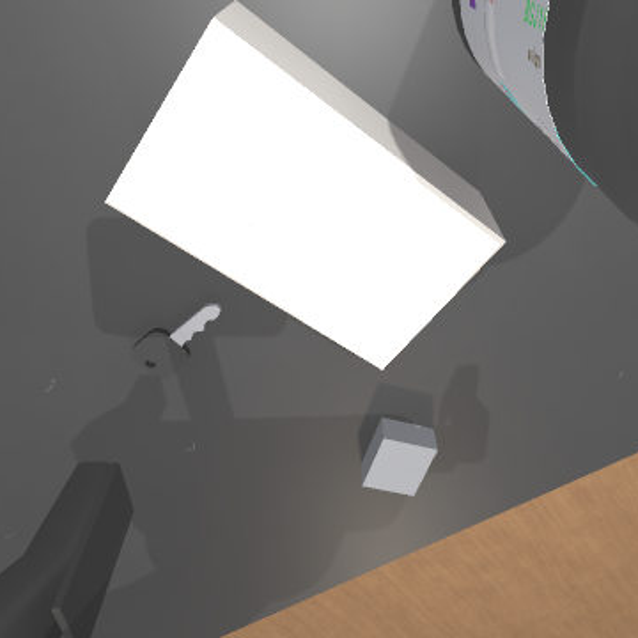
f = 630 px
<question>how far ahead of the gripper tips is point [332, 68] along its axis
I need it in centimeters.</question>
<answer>11.7 centimeters or so.</answer>
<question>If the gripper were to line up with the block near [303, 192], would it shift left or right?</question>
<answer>I'd say left.</answer>
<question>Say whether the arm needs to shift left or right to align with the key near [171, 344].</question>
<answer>Left.</answer>
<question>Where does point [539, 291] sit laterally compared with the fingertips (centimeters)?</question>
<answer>It's 6.0 centimeters to the right.</answer>
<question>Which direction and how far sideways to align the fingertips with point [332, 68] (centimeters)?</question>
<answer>Looks like 1.5 centimeters to the left.</answer>
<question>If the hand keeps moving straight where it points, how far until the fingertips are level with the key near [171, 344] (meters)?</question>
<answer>Approx. 0.112 meters.</answer>
